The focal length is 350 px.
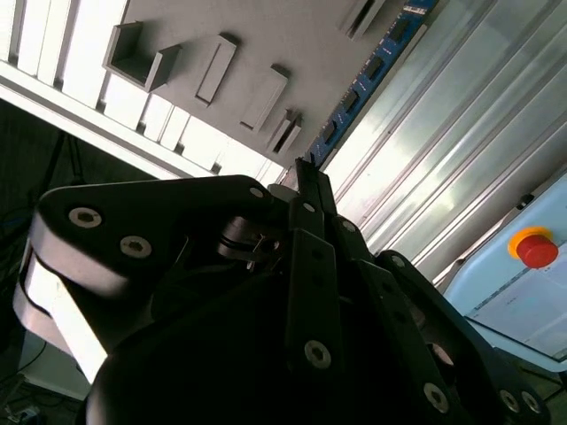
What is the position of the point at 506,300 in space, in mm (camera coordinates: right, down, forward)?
(232, 94, 360)

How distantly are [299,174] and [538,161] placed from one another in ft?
0.947

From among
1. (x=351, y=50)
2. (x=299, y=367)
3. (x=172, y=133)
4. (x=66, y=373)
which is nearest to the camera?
(x=299, y=367)

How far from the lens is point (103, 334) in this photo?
0.066m

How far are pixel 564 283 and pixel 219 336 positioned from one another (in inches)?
16.17

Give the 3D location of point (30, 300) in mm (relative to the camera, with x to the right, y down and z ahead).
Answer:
(-60, 21, 82)

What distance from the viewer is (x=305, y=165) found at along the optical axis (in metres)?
0.160

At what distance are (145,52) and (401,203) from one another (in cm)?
27.1

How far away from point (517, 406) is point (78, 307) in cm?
9.8

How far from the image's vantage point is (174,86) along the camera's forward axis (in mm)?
300

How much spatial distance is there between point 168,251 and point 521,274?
14.69 inches

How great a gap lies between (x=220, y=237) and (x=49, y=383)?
2273 millimetres

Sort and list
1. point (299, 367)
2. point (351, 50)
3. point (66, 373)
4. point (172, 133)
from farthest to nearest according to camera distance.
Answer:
point (66, 373)
point (172, 133)
point (351, 50)
point (299, 367)

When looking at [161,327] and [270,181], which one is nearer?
[161,327]

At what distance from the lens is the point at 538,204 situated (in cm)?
30.1

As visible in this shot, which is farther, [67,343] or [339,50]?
[339,50]

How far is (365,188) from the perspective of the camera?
0.346 m

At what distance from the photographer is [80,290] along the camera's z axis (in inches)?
2.78

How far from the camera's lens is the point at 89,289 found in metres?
0.070

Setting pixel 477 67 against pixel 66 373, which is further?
pixel 66 373

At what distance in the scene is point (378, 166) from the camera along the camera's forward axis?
334 millimetres

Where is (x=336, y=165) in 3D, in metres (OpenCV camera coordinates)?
(0.051, -0.043, 0.335)

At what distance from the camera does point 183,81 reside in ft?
0.974
